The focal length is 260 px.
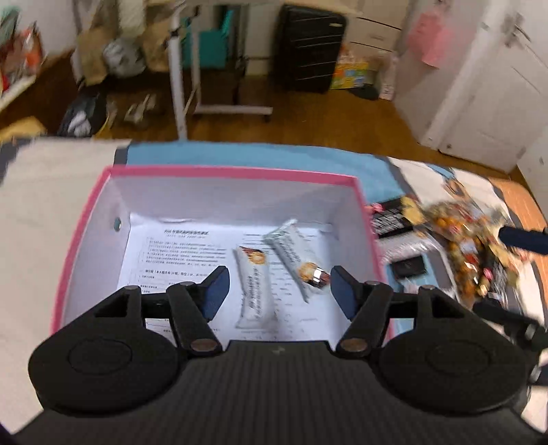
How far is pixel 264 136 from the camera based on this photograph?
111.1 cm

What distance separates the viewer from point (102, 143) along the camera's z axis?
0.404m

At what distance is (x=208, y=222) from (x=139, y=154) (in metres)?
0.193

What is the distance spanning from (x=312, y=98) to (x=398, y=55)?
0.711 meters

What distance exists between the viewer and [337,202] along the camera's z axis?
0.955 feet

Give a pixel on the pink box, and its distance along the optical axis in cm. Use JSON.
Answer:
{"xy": [219, 170], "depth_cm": 24.8}

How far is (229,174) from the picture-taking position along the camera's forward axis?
9.93 inches

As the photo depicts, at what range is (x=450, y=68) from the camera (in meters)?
0.913

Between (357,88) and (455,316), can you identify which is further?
(357,88)

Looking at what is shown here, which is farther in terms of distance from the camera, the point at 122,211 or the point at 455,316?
the point at 122,211

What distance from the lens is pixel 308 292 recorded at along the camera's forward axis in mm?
290

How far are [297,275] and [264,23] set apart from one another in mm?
1422

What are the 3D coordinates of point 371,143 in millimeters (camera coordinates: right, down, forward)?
(478, -343, 1198)

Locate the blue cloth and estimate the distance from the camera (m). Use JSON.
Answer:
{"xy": [239, 156], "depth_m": 0.406}

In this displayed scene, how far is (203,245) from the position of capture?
311 mm

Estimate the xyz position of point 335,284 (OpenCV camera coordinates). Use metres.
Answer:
(0.030, 0.038, 0.126)

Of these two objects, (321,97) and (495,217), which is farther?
(321,97)

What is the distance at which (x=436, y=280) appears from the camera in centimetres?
32.2

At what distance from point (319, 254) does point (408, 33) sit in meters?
1.638
